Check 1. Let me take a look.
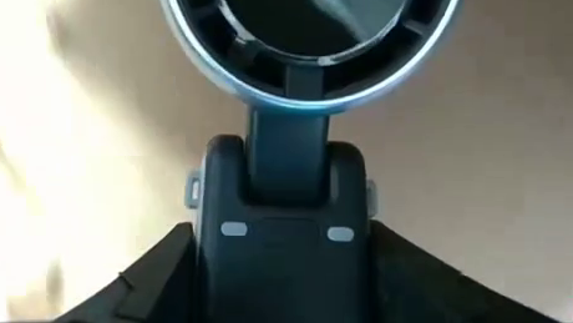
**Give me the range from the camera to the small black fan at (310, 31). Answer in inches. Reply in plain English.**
The depth is 3.3 inches.

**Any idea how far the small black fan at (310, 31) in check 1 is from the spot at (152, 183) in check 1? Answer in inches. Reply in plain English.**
Estimated: 4.2 inches.

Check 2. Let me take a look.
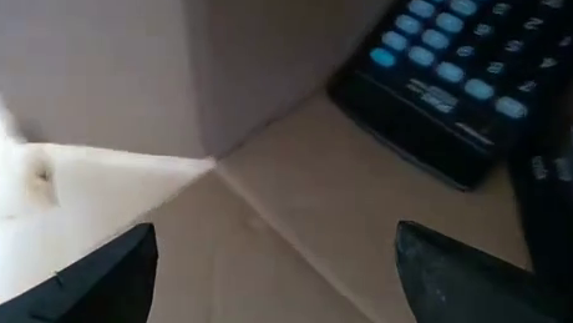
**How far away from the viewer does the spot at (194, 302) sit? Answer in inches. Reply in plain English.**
Approximately 8.5 inches.

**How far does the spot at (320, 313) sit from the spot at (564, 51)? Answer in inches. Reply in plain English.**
It's about 8.7 inches.

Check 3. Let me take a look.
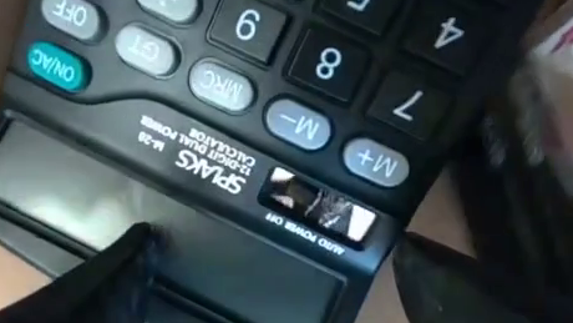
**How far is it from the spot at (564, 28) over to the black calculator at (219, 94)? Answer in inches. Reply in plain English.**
Just about 6.4 inches.

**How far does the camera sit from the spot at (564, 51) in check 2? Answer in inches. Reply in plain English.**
Looks like 10.7 inches.

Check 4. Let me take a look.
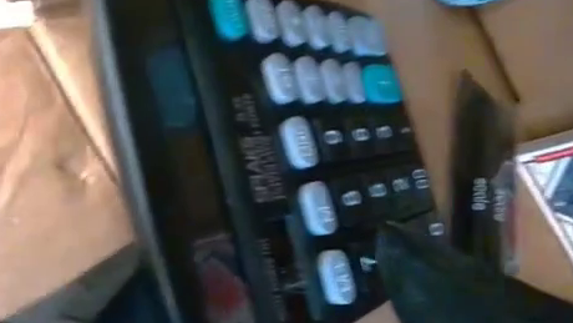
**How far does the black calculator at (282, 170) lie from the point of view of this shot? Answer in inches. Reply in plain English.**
Approximately 4.2 inches.

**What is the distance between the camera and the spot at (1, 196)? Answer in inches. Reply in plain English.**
Its depth is about 4.0 inches.

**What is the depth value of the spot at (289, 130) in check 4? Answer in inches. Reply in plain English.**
4.5 inches or so.

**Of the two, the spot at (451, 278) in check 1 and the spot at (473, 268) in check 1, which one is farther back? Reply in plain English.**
The spot at (473, 268) in check 1 is the more distant one.

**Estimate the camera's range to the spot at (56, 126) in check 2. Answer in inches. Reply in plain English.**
Depth: 9.8 inches.

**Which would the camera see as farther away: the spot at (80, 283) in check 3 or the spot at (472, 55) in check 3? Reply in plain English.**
I think the spot at (472, 55) in check 3.

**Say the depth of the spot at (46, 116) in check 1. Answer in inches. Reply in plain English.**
About 6.3 inches from the camera.

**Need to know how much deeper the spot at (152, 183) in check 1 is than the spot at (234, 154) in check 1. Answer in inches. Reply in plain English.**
Close to 2.9 inches.

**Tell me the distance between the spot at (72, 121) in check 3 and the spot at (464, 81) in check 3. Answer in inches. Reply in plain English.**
Somewhere around 3.8 inches.

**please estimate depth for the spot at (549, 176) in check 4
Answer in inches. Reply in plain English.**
Approximately 10.6 inches.

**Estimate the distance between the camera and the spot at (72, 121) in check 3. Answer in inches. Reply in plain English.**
About 4.0 inches.

